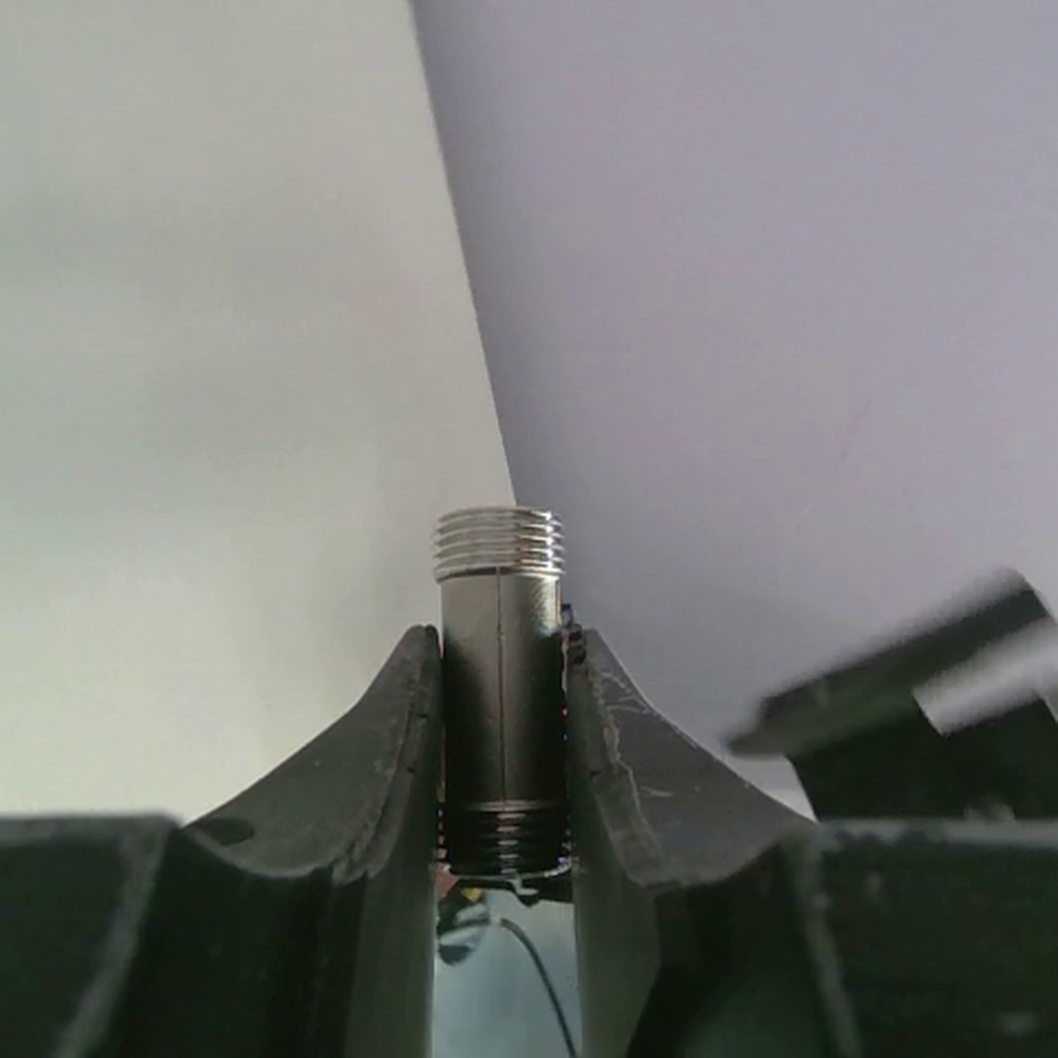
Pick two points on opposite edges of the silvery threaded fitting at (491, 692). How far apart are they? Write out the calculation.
True size: about 1.4 cm
Opposite edges: (444, 694), (563, 691)
Size in pixels = sqrt((563 - 444)^2 + (694 - 691)^2) = 119 px
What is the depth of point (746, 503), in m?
0.83
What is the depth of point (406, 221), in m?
0.72
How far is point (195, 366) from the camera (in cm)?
49.4
